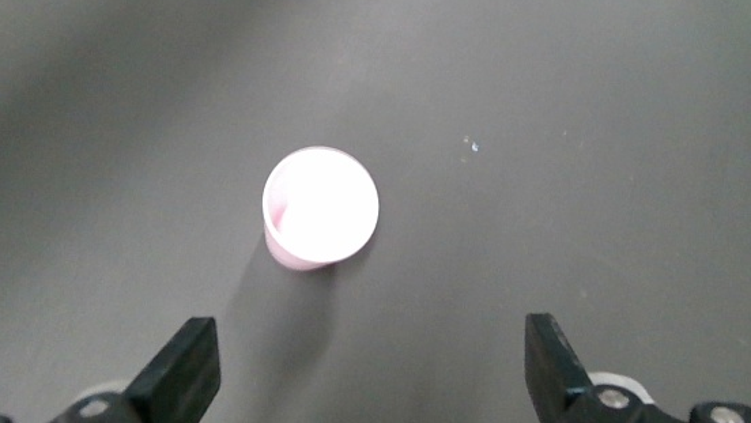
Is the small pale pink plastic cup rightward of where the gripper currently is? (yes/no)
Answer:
no
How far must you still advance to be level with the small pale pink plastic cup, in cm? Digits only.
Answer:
24.6
